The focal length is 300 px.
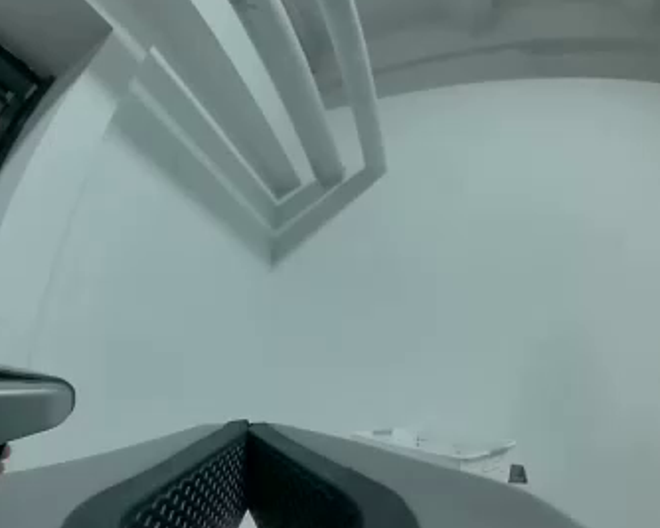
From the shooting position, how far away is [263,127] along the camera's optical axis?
1087mm

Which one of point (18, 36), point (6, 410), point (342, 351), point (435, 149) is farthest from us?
point (435, 149)

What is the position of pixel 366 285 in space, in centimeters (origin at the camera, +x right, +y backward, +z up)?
(14.0, -115.7, -8.2)

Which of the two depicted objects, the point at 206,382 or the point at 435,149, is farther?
the point at 435,149

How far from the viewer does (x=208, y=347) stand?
81.1cm

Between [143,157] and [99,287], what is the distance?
1.130 feet

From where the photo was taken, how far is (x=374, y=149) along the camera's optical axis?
4.016 ft

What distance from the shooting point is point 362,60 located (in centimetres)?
86.6

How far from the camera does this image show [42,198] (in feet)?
1.130

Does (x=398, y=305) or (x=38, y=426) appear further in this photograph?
(x=398, y=305)

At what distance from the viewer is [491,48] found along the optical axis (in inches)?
62.51

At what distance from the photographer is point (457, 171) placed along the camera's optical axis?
123.1 cm

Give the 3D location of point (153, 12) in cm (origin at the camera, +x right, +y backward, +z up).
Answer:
(-44.9, -60.2, 72.9)

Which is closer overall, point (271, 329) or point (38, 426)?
point (38, 426)

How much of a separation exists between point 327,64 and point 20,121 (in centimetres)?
180.6

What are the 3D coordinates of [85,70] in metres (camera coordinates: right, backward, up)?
(-0.463, -0.410, 0.408)

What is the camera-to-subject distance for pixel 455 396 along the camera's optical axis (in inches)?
37.19

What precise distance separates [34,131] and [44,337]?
444 mm

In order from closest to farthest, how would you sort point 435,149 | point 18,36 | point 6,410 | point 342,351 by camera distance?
point 6,410, point 18,36, point 342,351, point 435,149

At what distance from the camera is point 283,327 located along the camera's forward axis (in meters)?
1.173

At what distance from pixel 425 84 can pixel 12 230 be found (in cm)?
189.4

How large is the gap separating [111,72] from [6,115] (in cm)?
58.8

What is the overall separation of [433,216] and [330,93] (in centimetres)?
97.9
